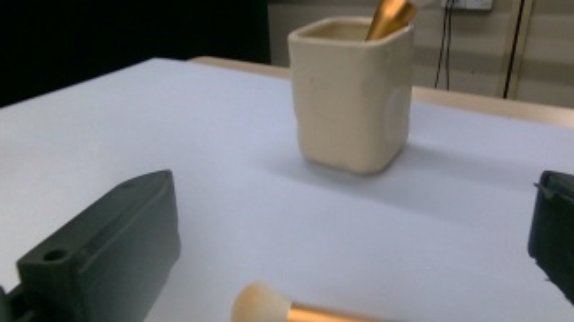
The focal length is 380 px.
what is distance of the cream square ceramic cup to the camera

The cream square ceramic cup sits about 0.266 m away.

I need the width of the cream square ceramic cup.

I'd estimate 0.096 m.

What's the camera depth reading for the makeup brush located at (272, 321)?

0.179 m.

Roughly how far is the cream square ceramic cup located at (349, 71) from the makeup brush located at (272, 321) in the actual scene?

Just about 0.168 m.

